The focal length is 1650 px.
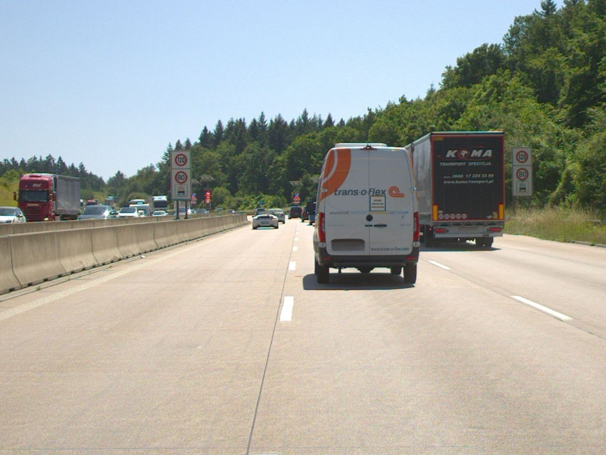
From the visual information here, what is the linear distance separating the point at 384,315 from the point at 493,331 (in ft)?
9.84

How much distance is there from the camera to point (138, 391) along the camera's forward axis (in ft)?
44.0

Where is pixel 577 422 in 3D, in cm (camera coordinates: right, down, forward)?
(191, 135, 1146)

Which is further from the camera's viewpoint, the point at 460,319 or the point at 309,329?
the point at 460,319

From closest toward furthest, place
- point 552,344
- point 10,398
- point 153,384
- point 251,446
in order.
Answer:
point 251,446
point 10,398
point 153,384
point 552,344

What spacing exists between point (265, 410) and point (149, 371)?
2993 mm

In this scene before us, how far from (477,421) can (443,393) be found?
180 centimetres

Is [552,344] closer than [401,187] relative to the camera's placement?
Yes

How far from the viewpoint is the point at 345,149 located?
2964cm

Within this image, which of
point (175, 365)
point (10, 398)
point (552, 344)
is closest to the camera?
point (10, 398)

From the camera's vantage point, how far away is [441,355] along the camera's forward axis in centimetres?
1653

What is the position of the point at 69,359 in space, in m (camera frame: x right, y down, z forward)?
(-2.27, 1.27, 16.15)

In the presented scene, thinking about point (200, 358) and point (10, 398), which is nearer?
point (10, 398)

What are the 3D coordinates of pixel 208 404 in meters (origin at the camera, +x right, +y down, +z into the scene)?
(-0.72, 1.34, 12.60)

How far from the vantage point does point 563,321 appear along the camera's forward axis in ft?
69.4

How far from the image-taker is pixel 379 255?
29501 mm

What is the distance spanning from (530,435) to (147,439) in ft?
8.18

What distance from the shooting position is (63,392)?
44.2 ft

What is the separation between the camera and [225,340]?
60.4ft

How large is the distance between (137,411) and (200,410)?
0.46 m

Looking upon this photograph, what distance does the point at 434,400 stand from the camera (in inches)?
499

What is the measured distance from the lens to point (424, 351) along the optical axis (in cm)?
1704

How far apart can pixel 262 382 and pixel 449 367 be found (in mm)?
2106
